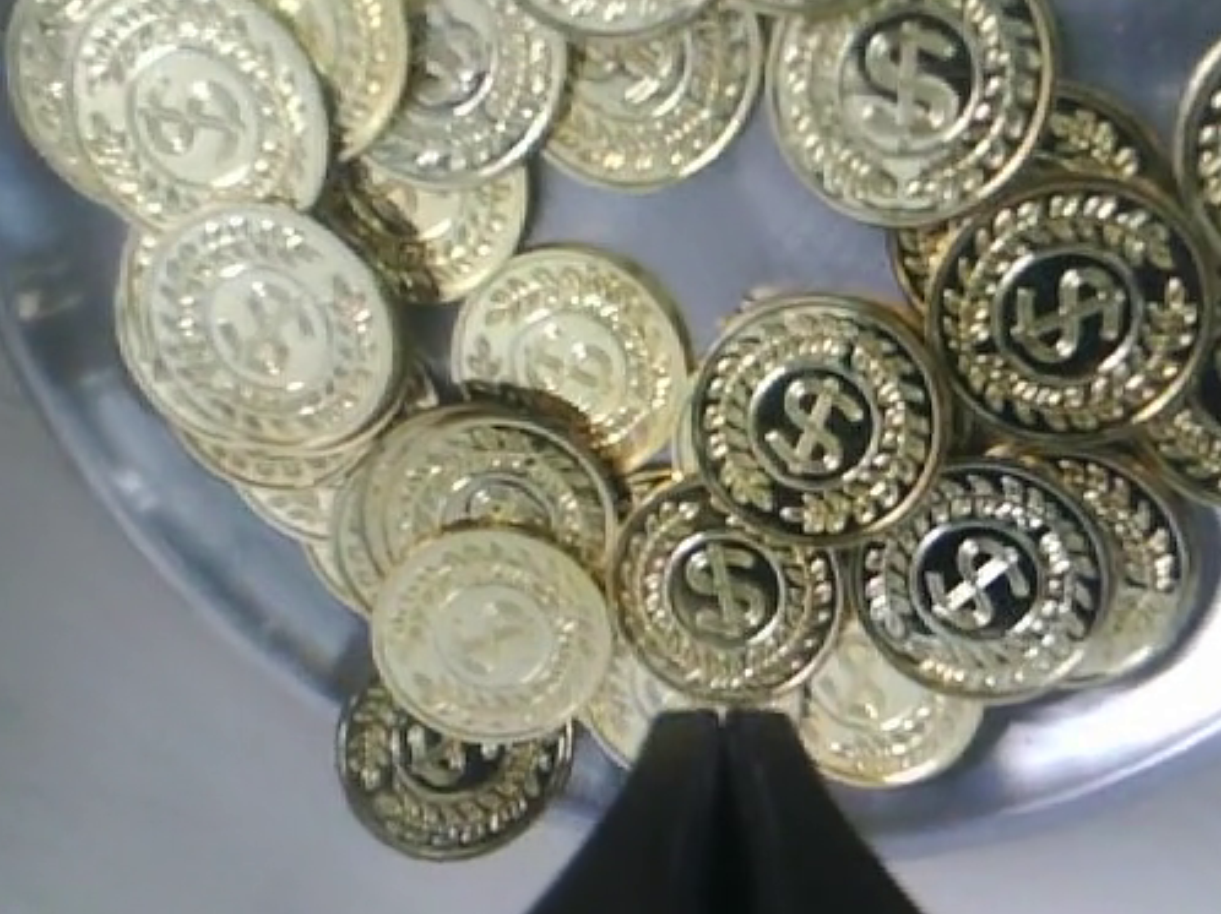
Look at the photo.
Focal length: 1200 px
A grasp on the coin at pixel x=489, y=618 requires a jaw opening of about thirty-three millimetres.
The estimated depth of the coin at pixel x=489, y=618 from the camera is one hundred sixty-six millimetres.
